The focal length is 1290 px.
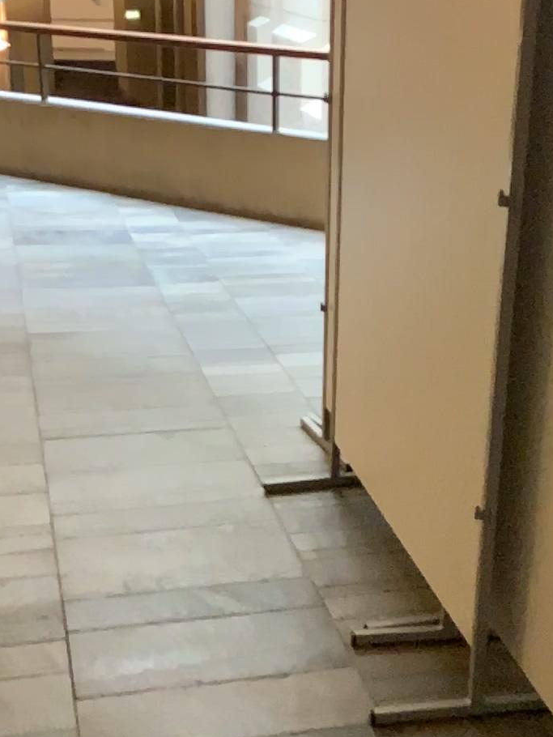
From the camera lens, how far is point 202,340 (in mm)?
5033

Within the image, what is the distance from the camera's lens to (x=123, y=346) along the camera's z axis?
4.95 m

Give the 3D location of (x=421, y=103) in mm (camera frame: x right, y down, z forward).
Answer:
(300, -544, 2690)

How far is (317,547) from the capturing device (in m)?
3.31

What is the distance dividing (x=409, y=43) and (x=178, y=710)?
59.3 inches

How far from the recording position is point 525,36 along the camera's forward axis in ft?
7.16

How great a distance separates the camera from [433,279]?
8.67 feet

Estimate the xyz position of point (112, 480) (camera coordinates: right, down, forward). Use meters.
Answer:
(-0.47, 0.32, 3.71)

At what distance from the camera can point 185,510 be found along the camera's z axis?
3.52m

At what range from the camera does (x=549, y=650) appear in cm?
232

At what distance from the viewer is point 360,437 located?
3.32 m

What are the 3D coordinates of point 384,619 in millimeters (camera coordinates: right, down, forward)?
(249, 579, 2921)

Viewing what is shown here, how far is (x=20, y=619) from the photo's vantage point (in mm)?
2948
